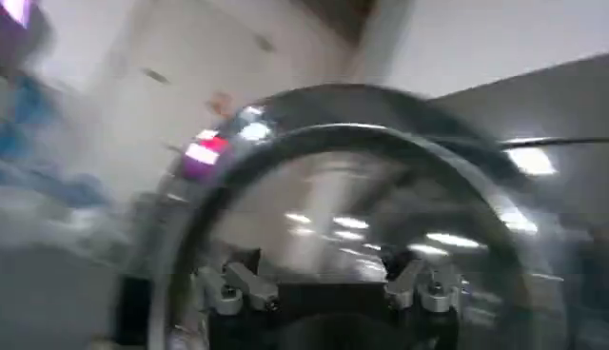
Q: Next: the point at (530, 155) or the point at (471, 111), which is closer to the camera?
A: The point at (530, 155).
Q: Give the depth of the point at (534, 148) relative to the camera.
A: The camera is 45.1 cm from the point at (534, 148).
